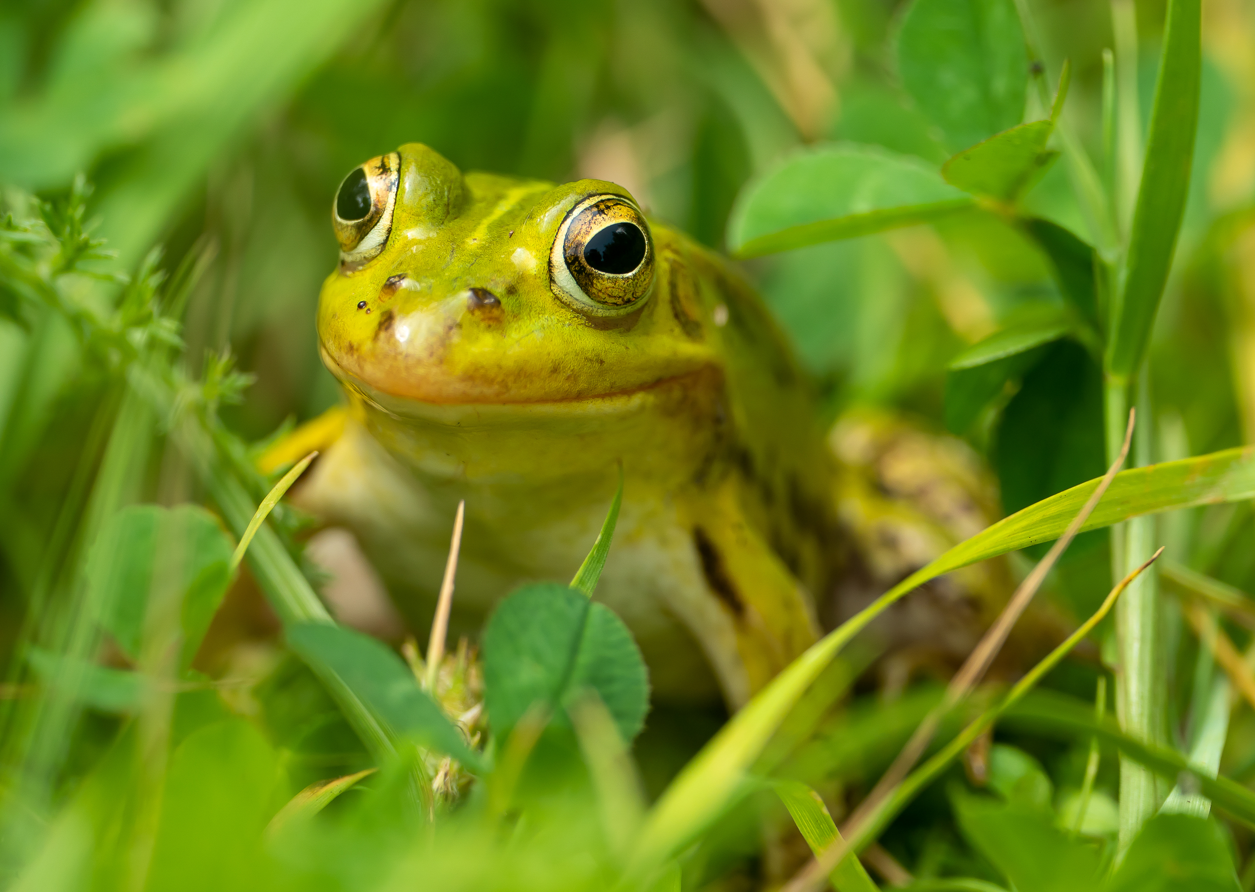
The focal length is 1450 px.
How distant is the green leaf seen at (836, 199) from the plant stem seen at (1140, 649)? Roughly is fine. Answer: Approximately 4 centimeters.
